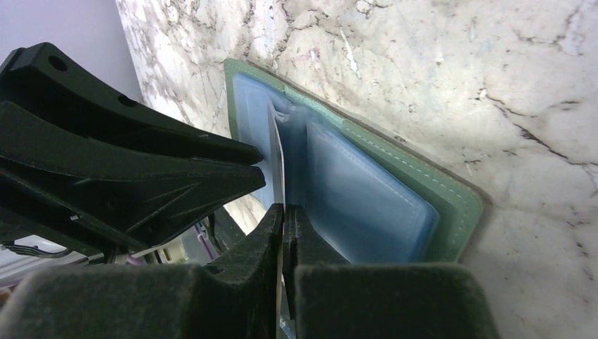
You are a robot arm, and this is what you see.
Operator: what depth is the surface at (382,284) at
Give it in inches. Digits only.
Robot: 1.3
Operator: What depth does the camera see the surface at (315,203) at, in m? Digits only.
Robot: 0.148
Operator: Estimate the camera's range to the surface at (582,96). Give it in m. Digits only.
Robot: 0.063
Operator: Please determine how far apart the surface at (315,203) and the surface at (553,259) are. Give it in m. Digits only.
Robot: 0.092
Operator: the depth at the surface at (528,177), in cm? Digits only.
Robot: 7.6
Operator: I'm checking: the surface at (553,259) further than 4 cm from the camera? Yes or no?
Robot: yes
